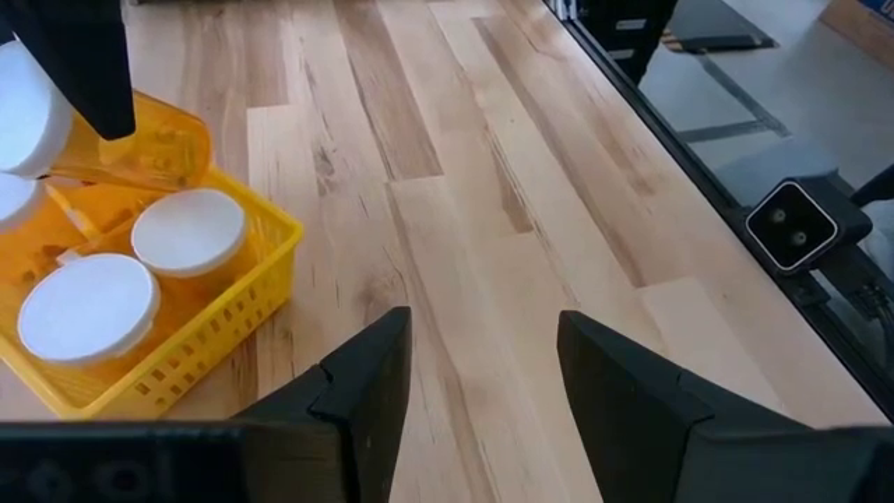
### how should u move the fingers to reach the bottle at column 157, row 159 (side, height, depth)
No need to be exact.
Left 14 centimeters, up 3 centimeters, forward 10 centimeters.

### Sideways adjustment for the yellow basket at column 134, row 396? No need to be exact.
Left 13 centimeters.

### Distance from the jaw tips to the yellow basket along the approach axis? No need to be exact.
5 centimeters.

